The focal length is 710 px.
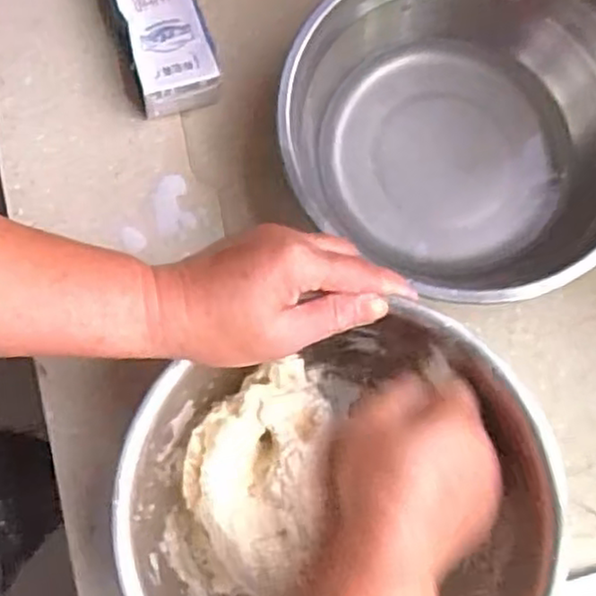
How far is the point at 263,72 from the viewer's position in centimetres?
52.4

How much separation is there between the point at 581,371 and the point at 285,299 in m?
0.245

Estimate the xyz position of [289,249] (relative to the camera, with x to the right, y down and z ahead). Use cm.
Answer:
(-0.4, -2.4, 35.9)

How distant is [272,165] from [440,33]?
6.09 inches

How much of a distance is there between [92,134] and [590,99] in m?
0.325

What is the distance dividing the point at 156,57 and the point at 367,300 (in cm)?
23.3

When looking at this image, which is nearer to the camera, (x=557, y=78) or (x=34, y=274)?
(x=34, y=274)

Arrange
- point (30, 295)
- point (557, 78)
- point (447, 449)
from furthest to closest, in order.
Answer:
point (557, 78) > point (447, 449) > point (30, 295)

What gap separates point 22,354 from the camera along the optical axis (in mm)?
331

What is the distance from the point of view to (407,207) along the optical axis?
503 mm

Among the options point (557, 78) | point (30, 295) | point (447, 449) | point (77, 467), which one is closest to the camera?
point (30, 295)

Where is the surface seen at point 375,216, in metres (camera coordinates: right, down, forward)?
(0.053, -0.056, 0.496)

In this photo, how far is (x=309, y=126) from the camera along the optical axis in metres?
0.476

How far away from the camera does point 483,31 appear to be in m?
0.520

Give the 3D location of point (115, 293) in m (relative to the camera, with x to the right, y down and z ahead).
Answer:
(-0.088, -0.002, 0.338)

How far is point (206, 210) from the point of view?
0.500 metres

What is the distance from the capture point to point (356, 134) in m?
0.502

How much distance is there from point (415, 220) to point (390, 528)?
0.239 meters

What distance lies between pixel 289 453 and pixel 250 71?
287 millimetres

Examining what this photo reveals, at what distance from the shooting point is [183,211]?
19.69 inches

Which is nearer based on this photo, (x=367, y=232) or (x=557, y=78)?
(x=557, y=78)

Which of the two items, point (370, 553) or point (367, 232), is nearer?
point (370, 553)

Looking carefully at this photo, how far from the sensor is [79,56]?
0.513 m
